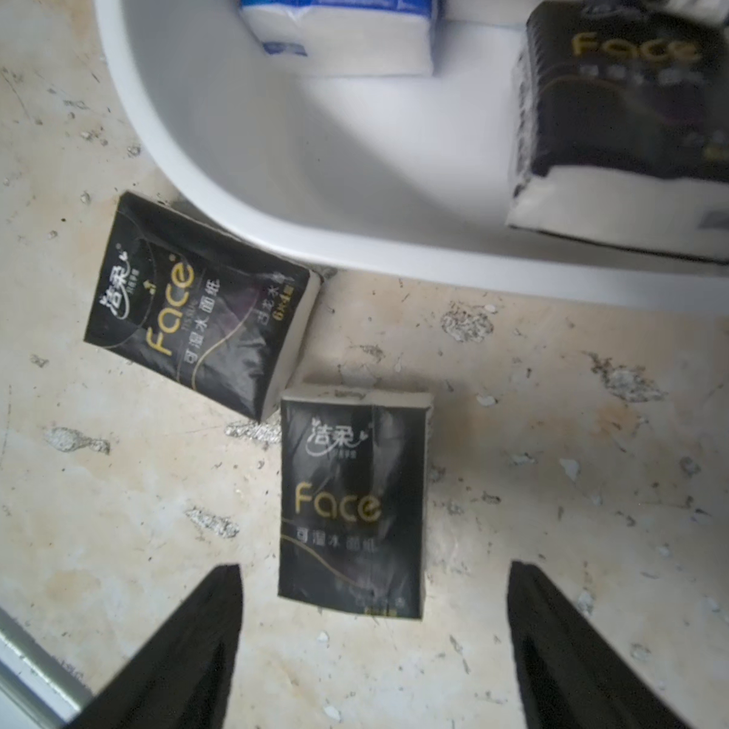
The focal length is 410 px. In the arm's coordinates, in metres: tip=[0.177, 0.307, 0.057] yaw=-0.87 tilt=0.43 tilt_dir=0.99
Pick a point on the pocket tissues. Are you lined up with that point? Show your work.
Pocket tissues: at (353, 505)
Where the gripper would land: (369, 540)
Error right in the picture ≈ -0.004 m
Error up in the picture ≈ 0.010 m
Picture right, in the arm's axes = (cos(yaw), sin(yaw)) = (cos(-0.87), sin(-0.87)) = (0.645, -0.764)
Picture up, in the arm's axes = (-sin(yaw), cos(yaw)) = (0.764, 0.645)
Move = error right · picture right + error up · picture up = -0.004 · (0.645, -0.764) + 0.010 · (0.764, 0.645) = (0.005, 0.010) m
Goal = tip + move = (0.177, 0.307) + (0.005, 0.010) = (0.182, 0.317) m
Length of the move = √(0.005² + 0.010²) = 0.011 m
Lined up (within 0.02 m)? 0.011 < 0.02, so yes
